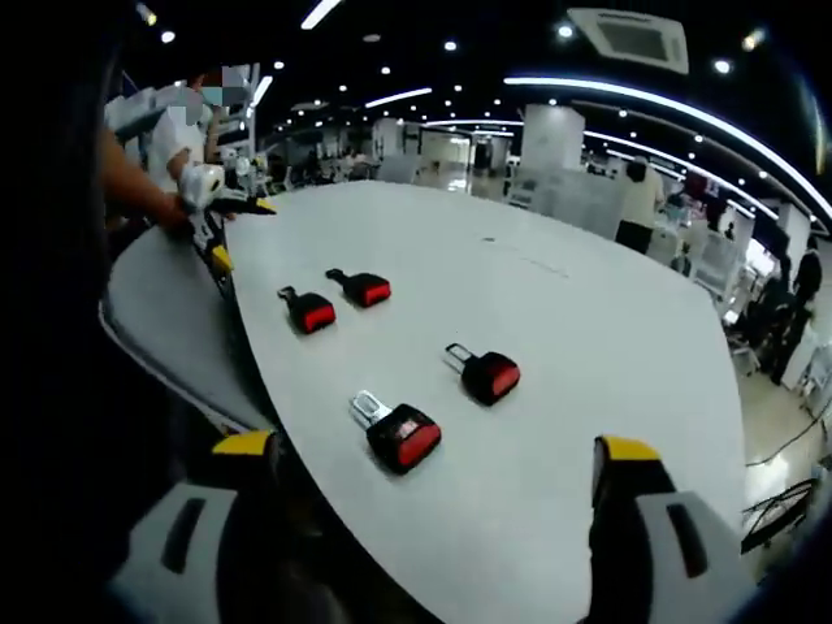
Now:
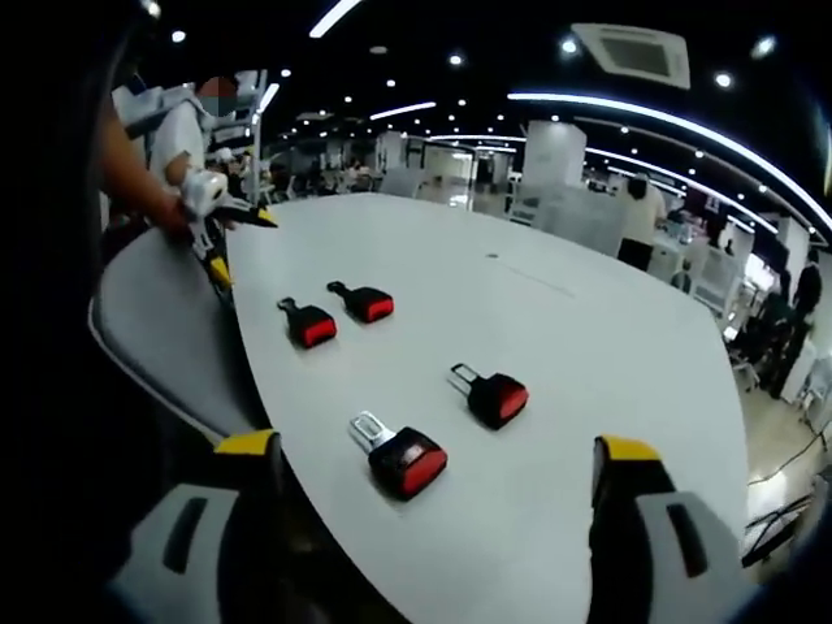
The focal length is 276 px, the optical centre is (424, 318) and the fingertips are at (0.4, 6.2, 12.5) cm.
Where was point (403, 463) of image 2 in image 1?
[398, 438]
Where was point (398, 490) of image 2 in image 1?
[395, 464]
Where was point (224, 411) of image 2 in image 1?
[229, 395]
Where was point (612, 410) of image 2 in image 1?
[605, 386]
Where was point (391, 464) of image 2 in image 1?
[388, 439]
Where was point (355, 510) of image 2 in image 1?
[356, 484]
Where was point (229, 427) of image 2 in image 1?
[235, 409]
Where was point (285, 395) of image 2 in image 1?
[287, 378]
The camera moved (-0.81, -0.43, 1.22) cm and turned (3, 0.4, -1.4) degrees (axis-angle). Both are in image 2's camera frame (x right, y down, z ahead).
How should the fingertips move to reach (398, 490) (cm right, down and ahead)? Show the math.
Same point in image 1: (395, 464)
Lens distortion: too large to triangulate
Depth ≈ 17.7 cm
Right of the camera ≈ -2.0 cm
Down from the camera ≈ 12.9 cm
From the fingertips = (right, down, depth) − fingertips = (-2.0, 12.9, 17.7) − (0.4, 6.2, 12.5) = (-2.4, 6.7, 5.2) cm
Between the fingers? no
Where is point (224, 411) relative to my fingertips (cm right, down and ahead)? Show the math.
Same point in image 1: (229, 395)
Lens distortion: too large to triangulate
Depth ≈ 18.1 cm
Right of the camera ≈ -17.3 cm
Down from the camera ≈ 8.0 cm
From the fingertips = (right, down, depth) − fingertips = (-17.3, 8.0, 18.1) − (0.4, 6.2, 12.5) = (-17.7, 1.8, 5.6) cm
Between the fingers? no
